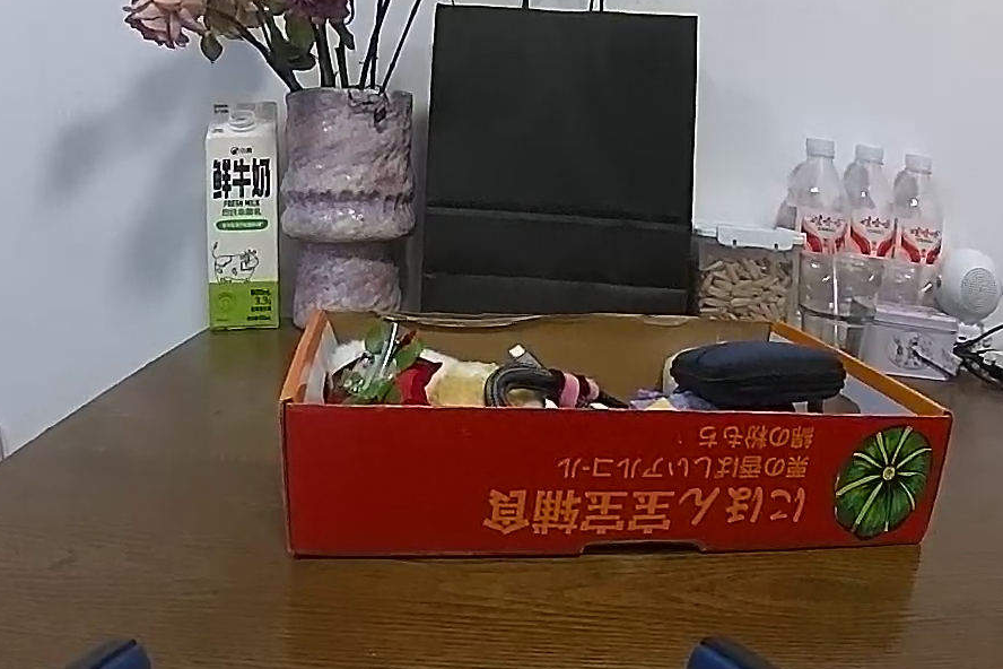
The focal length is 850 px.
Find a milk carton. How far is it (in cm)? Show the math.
Location: (242, 136)
Opposite edges: (208, 215), (277, 214)
Span in pixels = √((277 − 208)² + (215 − 214)²) = 69 px
True span ≈ 7.1 cm
Distance from the camera = focal length × true span ÷ span in pixels = 850 × 7.1 ÷ 69 = 87.5 cm
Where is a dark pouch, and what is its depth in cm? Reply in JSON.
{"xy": [738, 376], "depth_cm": 40.3}
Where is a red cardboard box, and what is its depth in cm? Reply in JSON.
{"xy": [373, 478], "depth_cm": 36.1}
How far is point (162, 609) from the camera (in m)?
0.331
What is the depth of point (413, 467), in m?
0.360
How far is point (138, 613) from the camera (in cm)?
32.8
